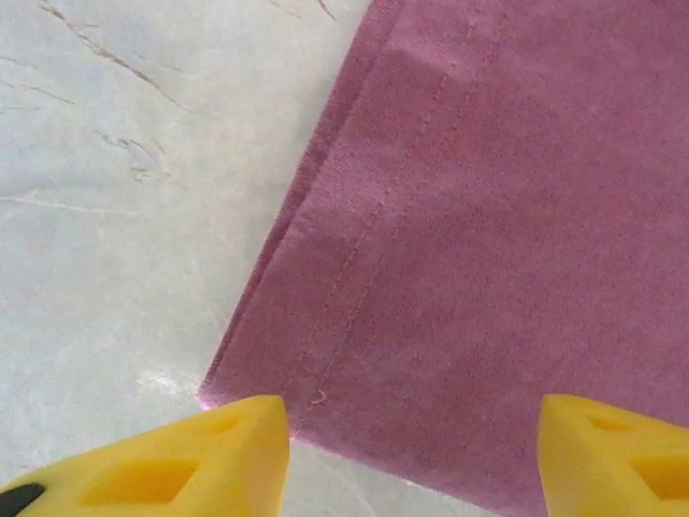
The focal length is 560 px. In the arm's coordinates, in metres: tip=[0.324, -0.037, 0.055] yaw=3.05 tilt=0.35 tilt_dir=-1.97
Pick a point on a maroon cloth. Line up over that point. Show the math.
Maroon cloth: pixel (580, 178)
Where the gripper would land: (394, 348)
Error right in the image ≈ 0.043 m
Error up in the image ≈ 0.038 m
Image right, in the arm's axes = (cos(yaw), sin(yaw)) = (cos(3.05), sin(3.05)) = (-0.996, 0.091)
Image up, in the arm's axes = (-sin(yaw), cos(yaw)) = (-0.091, -0.996)
Move = error right · image right + error up · image up = 0.043 · (-0.996, 0.091) + 0.038 · (-0.091, -0.996) = (-0.046, -0.034) m
New position = tip + move = (0.324, -0.037) + (-0.046, -0.034) = (0.278, -0.071) m
Length of the move = √((-0.046)² + (-0.034)²) = 0.057 m
Lined up to begin with (within 0.02 m)? 0.057 ≥ 0.02, so no
